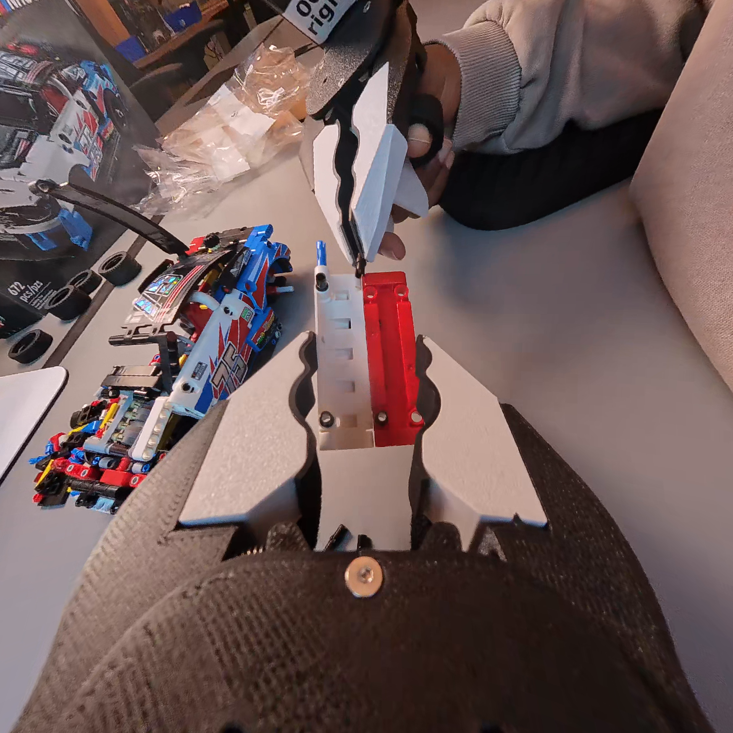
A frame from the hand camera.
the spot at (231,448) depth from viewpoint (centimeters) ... 7.8
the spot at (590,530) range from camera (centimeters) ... 6.1
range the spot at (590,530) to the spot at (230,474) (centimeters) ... 7.7
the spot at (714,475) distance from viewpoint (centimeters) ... 13.2
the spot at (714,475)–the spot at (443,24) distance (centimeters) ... 72.5
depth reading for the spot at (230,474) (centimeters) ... 7.1
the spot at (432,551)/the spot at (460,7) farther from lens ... spot at (460,7)
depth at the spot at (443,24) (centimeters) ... 51.2
